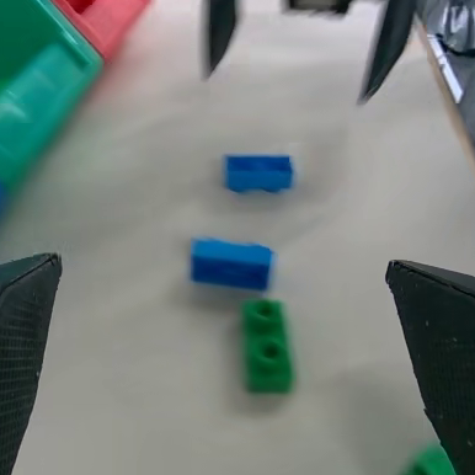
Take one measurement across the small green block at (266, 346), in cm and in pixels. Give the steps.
Real size ~ 1.5 cm
Edge pixels: (245, 348), (288, 345)
Size in the image = sqrt((288 - 245)**2 + (348 - 345)**2) = 43 px
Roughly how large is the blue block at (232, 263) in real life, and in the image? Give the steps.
Real size ~ 3.1 cm
Edge pixels: (192, 258), (270, 269)
Size in the image = sqrt((270 - 192)**2 + (269 - 258)**2) = 79 px
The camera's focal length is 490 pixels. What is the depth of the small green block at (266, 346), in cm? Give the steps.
Distance = focal length * real size / size in the image = 490 * 1.5 / 43 = 17.1 cm
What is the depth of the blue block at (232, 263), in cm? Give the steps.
Distance = focal length * real size / size in the image = 490 * 3.1 / 79 = 19.2 cm
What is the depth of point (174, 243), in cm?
21.3
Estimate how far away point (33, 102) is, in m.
0.232
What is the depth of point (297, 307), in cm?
18.5
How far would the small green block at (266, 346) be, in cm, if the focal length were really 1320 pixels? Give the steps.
Distance = focal length * real size / size in the image = 1320 * 1.5 / 43 = 46.0 cm
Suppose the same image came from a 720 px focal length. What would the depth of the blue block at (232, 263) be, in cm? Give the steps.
Distance = focal length * real size / size in the image = 720 * 3.1 / 79 = 28.3 cm
